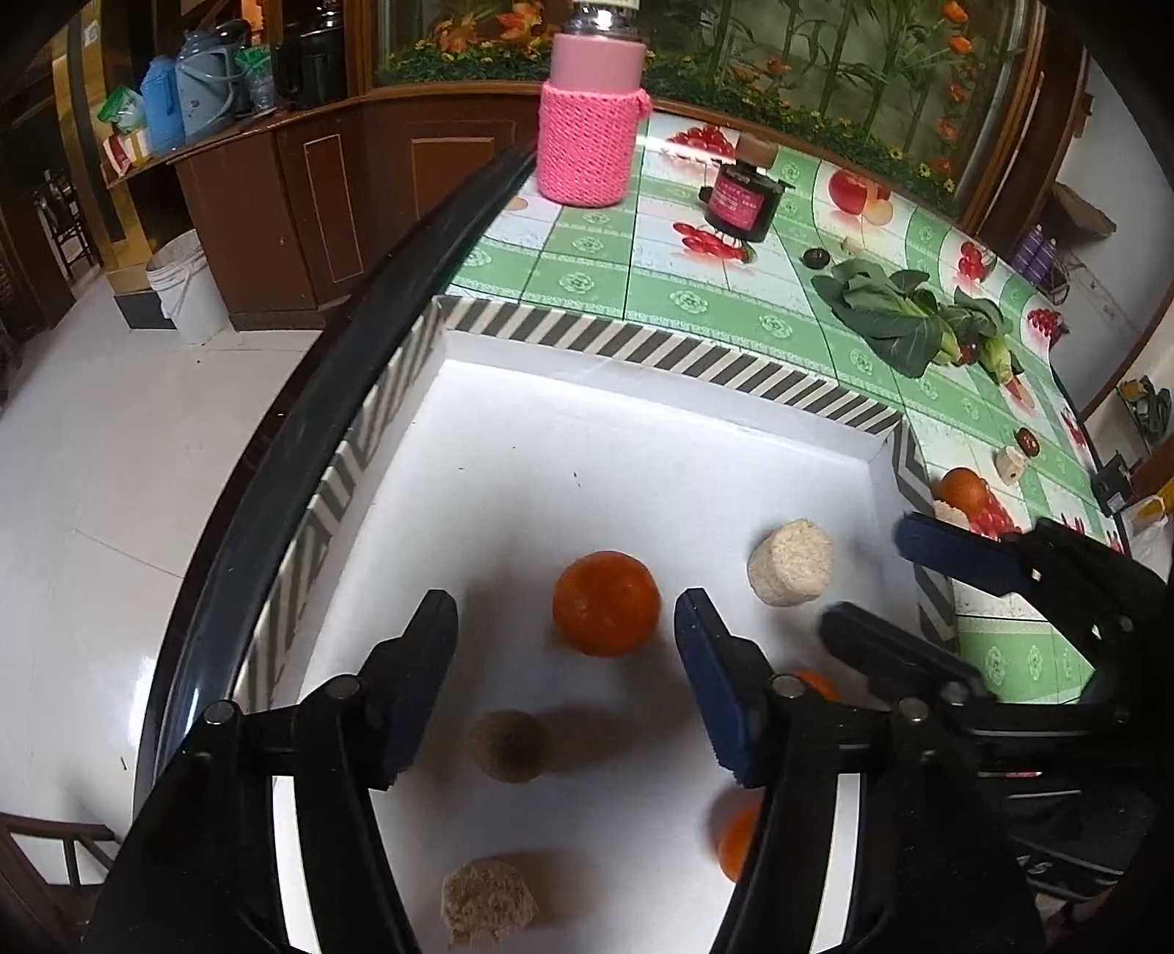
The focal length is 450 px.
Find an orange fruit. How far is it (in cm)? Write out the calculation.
Position in the image: (605, 607)
Edge pixels: (606, 551), (606, 656)
Size in the image = 656 - 551 = 105 px
True size ≈ 3.1 cm
Distance = focal length × true size / size in the image = 450 × 3.1 / 105 = 13.3 cm
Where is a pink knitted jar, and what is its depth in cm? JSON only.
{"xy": [585, 130], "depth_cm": 25.2}
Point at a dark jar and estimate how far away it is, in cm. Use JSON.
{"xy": [743, 200], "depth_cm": 28.8}
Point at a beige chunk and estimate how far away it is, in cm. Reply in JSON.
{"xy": [792, 564], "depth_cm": 14.1}
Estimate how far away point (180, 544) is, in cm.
84.6
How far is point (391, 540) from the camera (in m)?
0.151
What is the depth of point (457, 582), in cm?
14.7
